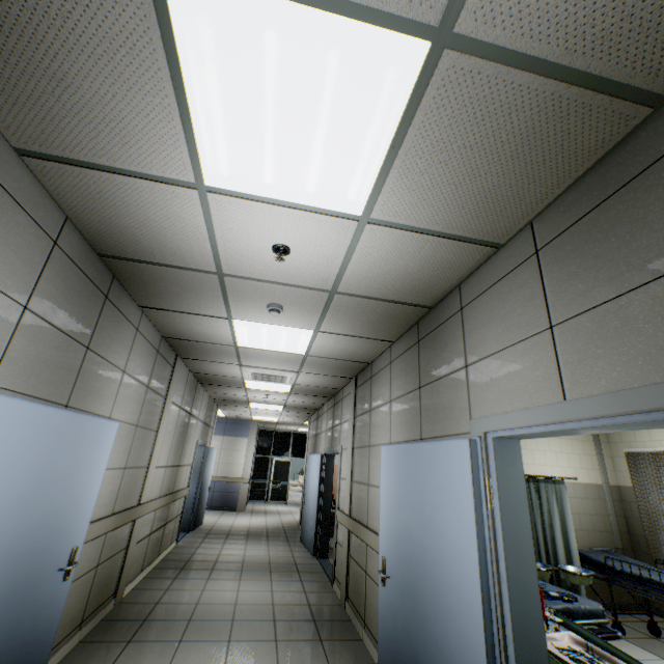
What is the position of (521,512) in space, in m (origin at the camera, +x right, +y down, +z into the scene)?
(1.14, 1.09, 2.01)

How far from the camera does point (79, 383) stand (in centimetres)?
276

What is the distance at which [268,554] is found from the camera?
6.95m

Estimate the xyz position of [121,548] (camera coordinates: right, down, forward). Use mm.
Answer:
(-2642, 2721, 4176)

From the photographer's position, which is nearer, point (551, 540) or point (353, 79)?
point (353, 79)

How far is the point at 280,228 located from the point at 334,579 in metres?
5.68

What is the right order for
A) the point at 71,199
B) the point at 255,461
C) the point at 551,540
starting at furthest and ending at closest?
1. the point at 255,461
2. the point at 551,540
3. the point at 71,199

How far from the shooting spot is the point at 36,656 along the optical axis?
233 centimetres

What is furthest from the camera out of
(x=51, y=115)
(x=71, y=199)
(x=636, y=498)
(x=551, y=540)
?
(x=636, y=498)

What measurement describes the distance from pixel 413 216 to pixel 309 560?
23.5 ft

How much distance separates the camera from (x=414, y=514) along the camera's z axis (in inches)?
106

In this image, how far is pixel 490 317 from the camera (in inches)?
91.8

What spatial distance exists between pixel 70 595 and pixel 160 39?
14.3 feet

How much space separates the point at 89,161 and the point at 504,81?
2.10 metres

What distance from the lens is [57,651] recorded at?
299 centimetres

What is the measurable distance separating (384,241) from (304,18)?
131 cm

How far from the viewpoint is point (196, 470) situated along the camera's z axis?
882 centimetres

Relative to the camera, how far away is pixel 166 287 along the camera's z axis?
10.5 feet

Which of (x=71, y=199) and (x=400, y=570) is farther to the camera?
(x=400, y=570)

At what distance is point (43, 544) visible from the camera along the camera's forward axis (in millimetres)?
2277

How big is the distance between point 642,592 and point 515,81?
5.88m

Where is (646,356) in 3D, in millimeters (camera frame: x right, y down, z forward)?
(1246, 96, 1313)
